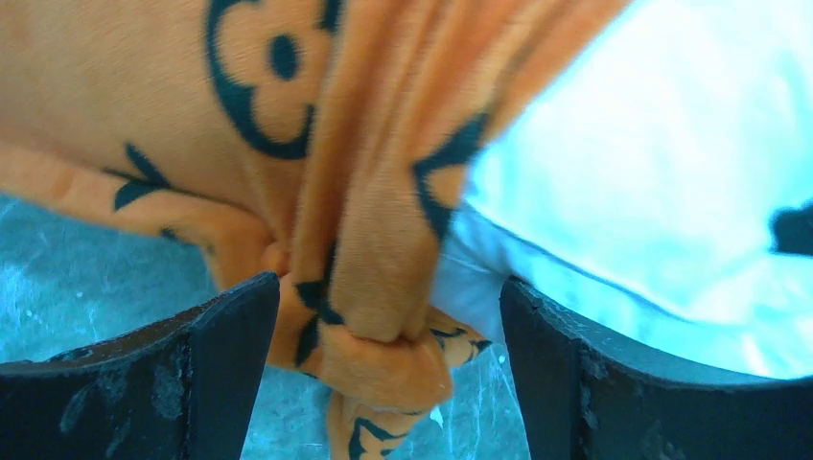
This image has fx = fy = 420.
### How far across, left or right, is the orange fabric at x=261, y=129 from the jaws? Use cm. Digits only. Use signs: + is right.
-4.0

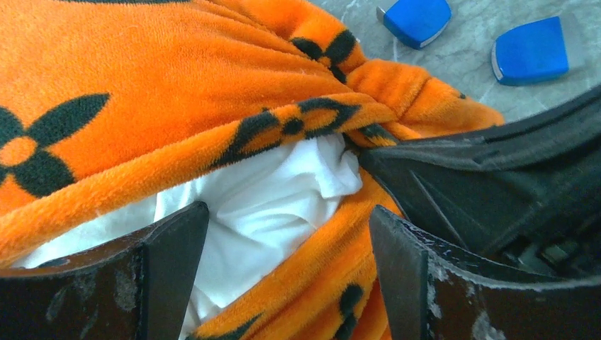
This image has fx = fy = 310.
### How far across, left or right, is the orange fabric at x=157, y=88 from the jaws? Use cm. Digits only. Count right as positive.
-5.5

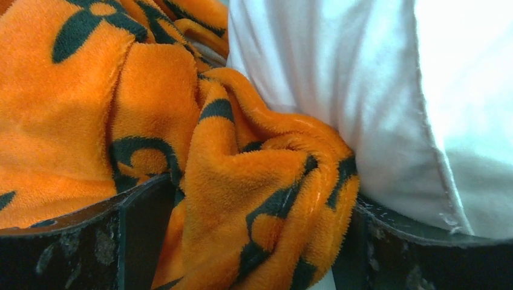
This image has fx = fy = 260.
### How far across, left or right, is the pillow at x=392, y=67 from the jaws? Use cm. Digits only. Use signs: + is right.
+4.7

